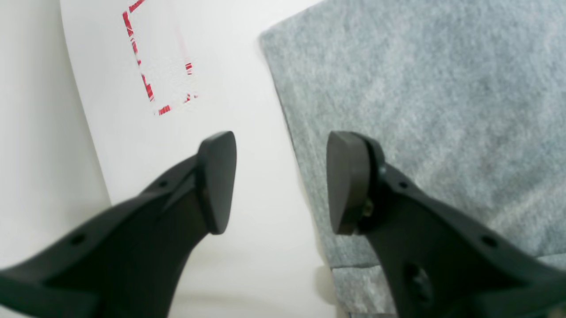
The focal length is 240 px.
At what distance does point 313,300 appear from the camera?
0.25m

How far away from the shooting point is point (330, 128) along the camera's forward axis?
0.23m

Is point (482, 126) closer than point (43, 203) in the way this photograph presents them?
Yes

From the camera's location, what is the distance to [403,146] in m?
0.20

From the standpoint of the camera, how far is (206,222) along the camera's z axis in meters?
0.10

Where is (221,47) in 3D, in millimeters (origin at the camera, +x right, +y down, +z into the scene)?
(-75, -130, 272)

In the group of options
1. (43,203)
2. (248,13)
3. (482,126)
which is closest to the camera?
(482,126)

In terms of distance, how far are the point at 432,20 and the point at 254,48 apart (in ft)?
0.54

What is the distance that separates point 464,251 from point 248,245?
0.26 m

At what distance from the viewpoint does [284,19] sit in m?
0.24

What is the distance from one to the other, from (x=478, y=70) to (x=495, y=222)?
0.12m

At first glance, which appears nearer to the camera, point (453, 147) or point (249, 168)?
point (453, 147)

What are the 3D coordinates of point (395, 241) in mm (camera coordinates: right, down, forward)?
(35, 26, 78)

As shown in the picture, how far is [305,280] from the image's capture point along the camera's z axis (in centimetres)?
25.6

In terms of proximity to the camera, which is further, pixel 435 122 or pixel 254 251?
pixel 254 251

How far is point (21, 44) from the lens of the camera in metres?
0.38

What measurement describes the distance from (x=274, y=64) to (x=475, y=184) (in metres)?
0.21

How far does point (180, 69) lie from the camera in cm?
30.0

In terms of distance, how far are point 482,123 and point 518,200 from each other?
6.3 cm

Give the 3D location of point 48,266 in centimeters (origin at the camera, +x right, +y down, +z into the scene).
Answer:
(-4.9, 2.1, 4.8)

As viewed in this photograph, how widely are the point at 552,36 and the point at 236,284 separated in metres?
0.37

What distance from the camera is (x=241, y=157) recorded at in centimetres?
27.5

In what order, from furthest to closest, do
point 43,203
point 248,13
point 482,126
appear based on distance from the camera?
point 43,203 > point 248,13 > point 482,126
